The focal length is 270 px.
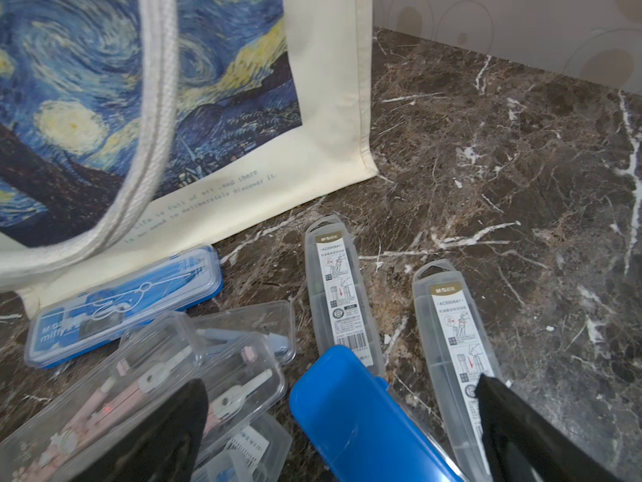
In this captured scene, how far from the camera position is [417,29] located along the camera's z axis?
51.6 centimetres

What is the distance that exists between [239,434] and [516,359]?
19.7 centimetres

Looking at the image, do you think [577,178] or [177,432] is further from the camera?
[577,178]

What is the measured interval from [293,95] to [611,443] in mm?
318

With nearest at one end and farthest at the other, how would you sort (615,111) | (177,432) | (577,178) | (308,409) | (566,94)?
(177,432), (308,409), (577,178), (615,111), (566,94)

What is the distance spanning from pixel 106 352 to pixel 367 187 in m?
0.276

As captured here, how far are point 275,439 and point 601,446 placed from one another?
205 mm

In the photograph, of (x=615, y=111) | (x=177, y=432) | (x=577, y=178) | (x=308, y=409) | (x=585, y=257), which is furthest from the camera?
(x=615, y=111)

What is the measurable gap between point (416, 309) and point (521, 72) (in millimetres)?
376

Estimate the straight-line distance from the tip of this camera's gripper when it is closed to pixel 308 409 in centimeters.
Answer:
8.3

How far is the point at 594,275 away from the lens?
207 millimetres

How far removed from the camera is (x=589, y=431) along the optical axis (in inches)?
6.30

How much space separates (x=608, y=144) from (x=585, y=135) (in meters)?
0.023

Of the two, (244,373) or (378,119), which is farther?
(378,119)

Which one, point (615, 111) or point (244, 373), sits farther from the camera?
point (615, 111)

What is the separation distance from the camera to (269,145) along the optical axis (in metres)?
0.253

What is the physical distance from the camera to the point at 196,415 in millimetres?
91

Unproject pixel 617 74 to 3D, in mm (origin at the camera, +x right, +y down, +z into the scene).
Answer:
(434, -229, 359)

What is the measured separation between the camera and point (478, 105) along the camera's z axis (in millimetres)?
337

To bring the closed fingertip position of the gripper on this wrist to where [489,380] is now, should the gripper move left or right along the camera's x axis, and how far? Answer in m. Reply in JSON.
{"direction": "right", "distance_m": 0.048}

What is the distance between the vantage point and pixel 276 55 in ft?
0.636

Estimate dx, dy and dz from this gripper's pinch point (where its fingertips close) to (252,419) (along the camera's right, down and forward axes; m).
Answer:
(-0.050, 0.055, 0.079)

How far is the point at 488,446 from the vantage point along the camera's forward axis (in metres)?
0.084

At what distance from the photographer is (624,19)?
0.326 m

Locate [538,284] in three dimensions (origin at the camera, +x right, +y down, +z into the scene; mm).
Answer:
(182, 34, 211)

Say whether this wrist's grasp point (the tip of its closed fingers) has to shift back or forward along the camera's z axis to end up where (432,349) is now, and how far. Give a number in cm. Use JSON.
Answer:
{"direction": "forward", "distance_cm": 9.1}

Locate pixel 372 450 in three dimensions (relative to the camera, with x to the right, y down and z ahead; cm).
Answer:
(3.0, 11.1, 15.0)
